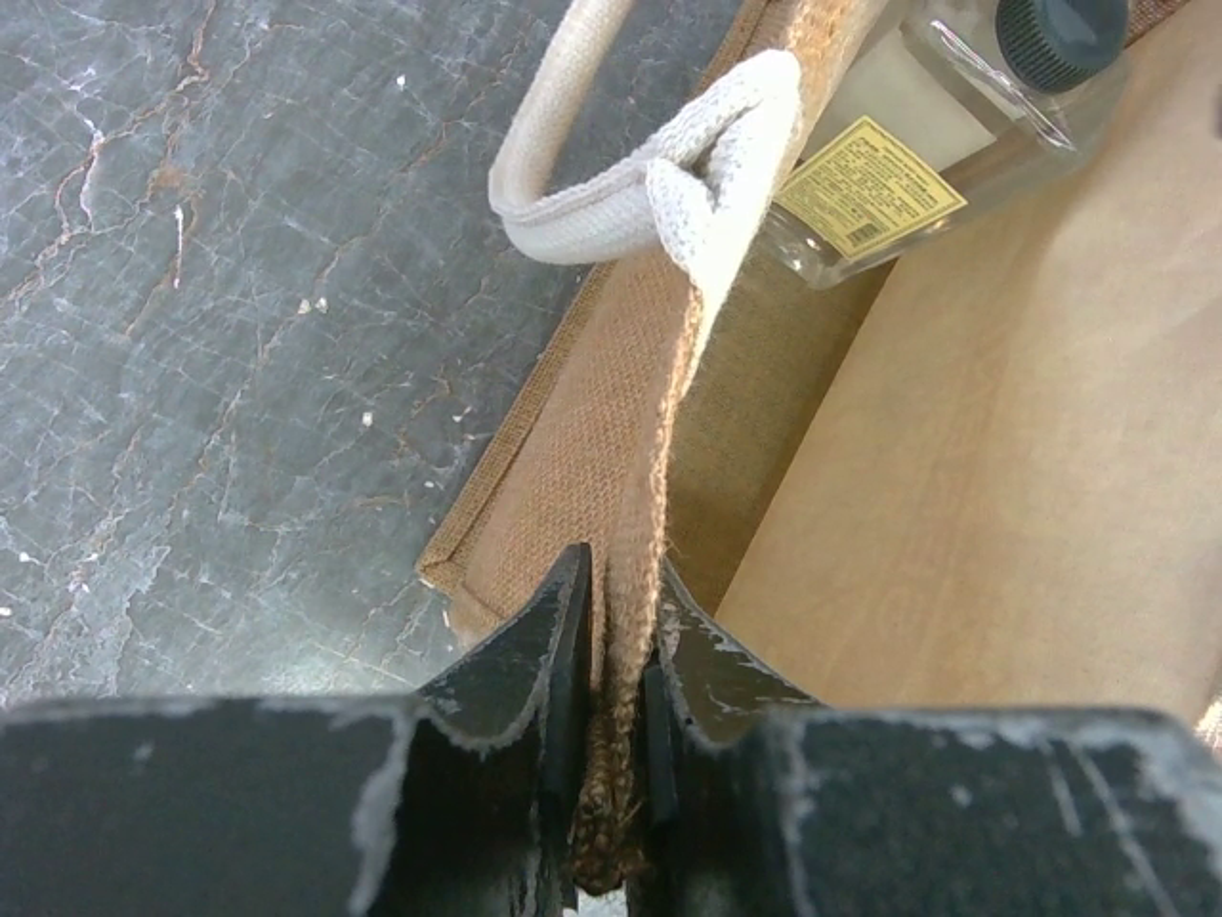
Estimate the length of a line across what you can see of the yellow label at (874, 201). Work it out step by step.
Physical size ≈ 5.0 cm
Edge pixels: (817, 153), (910, 232)
Size in pixels = √((910 - 817)² + (232 - 153)²) = 122 px
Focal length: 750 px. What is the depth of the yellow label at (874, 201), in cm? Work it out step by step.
Depth = focal length × physical size / size in pixels = 750 × 5.0 / 122 = 30.7 cm
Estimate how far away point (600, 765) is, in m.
0.101
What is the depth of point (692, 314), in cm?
11.9
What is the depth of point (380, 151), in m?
0.325
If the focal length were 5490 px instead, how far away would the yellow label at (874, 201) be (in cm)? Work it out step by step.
Depth = focal length × physical size / size in pixels = 5490 × 5.0 / 122 = 225.0 cm
